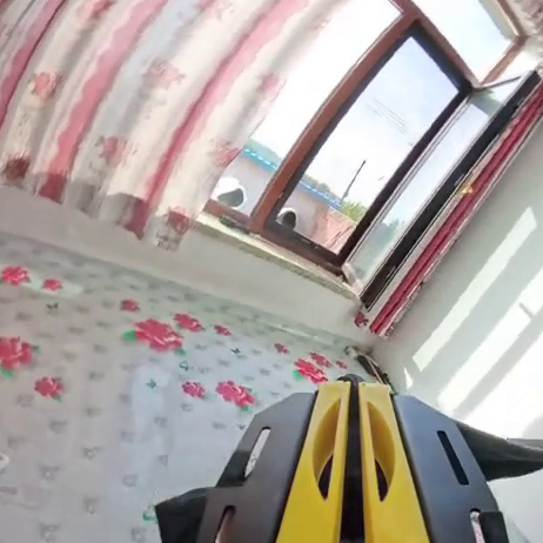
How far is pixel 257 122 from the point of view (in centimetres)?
135.5

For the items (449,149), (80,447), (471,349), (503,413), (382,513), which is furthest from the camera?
(449,149)

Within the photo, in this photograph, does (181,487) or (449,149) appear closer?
(181,487)

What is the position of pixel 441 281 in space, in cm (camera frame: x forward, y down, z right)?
(182.0, 1.6, 99.4)

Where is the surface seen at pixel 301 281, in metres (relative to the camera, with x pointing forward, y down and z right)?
(1.782, 0.051, 0.156)

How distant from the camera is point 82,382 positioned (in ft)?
2.850

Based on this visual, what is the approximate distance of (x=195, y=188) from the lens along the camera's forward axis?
142.4 cm

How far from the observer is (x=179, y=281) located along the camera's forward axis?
1.637m

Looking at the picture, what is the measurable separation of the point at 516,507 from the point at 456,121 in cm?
215.4

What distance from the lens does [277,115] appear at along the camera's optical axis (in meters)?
1.662

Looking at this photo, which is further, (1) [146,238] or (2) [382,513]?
(1) [146,238]

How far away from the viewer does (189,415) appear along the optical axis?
952 millimetres

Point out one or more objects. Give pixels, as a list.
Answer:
- gray thermal shirt (518, 453)

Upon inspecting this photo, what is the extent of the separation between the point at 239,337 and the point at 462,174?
4.638ft

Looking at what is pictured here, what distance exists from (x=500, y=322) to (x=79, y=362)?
70.98 inches

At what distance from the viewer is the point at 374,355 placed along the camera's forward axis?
2078 mm

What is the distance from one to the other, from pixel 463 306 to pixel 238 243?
1.238 m

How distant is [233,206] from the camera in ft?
5.878
